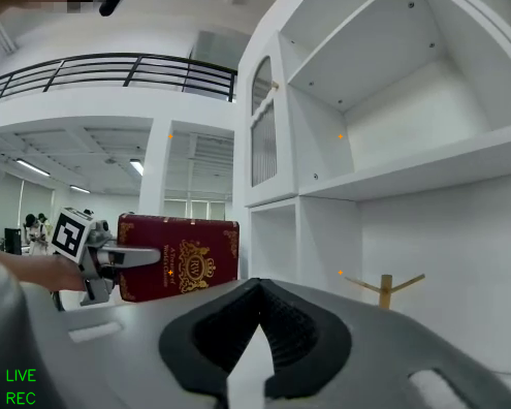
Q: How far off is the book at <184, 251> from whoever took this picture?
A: 24.9 centimetres.
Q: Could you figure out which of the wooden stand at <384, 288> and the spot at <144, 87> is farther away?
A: The spot at <144, 87>.
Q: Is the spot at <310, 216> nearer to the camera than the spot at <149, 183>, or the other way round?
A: The spot at <310, 216>.
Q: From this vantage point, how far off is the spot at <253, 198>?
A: 51.1 centimetres.
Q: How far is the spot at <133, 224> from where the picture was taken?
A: 22.9 centimetres.
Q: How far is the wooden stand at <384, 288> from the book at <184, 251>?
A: 36.3 centimetres.
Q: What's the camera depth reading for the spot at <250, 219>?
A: 56.2 centimetres.
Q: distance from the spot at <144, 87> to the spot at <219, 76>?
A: 109.3 centimetres.
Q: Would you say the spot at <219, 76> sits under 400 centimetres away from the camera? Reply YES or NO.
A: YES.
